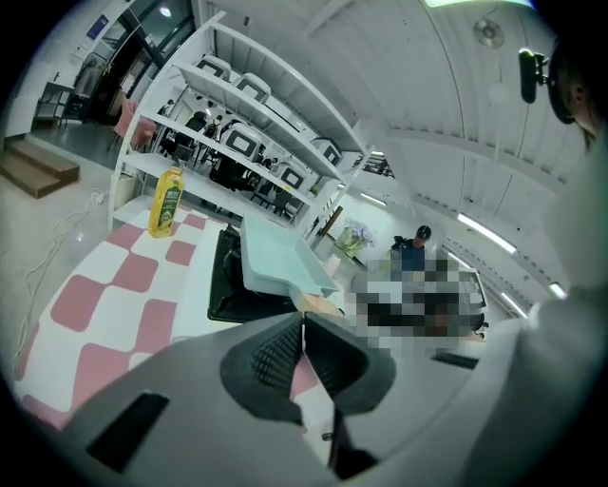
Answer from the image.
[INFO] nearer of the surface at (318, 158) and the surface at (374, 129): the surface at (318, 158)
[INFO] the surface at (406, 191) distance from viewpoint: 9.6 ft
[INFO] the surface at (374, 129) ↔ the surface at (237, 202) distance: 7.4 ft
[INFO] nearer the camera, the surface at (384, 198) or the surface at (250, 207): the surface at (250, 207)
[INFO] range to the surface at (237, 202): 4.3 ft
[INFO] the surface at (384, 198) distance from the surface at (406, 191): 5.0 ft
